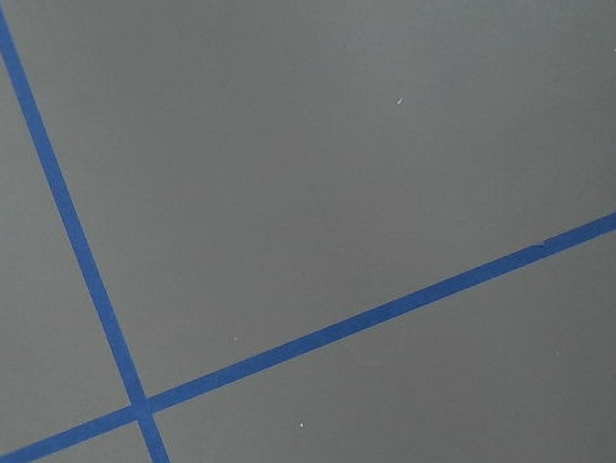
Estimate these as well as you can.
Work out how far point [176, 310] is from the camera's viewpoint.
0.383 m
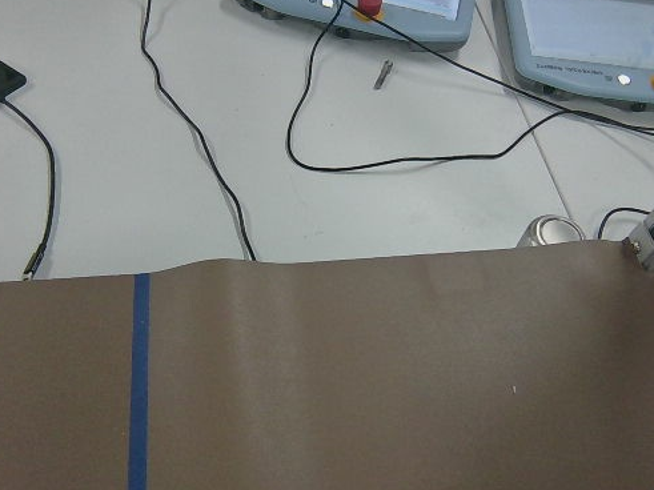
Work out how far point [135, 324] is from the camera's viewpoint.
0.404 m
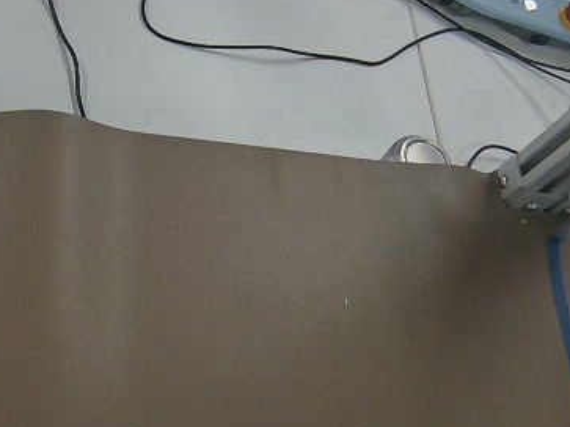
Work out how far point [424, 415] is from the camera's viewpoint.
0.421 m
